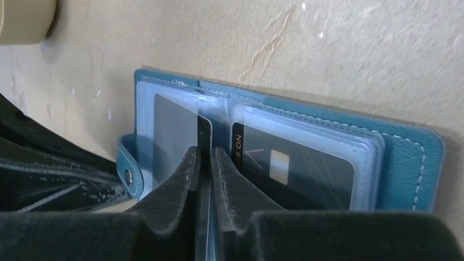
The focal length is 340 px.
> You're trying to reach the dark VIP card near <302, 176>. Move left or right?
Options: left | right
right
